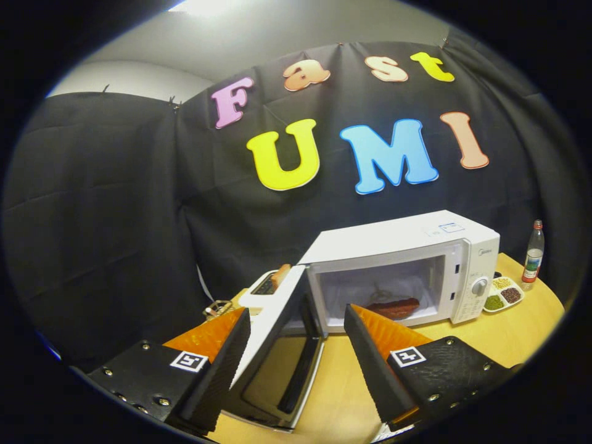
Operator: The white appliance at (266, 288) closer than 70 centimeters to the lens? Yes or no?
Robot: Yes.
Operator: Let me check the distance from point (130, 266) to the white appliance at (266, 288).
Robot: 64.0 centimeters.
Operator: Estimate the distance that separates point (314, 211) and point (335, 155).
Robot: 26.4 centimeters.
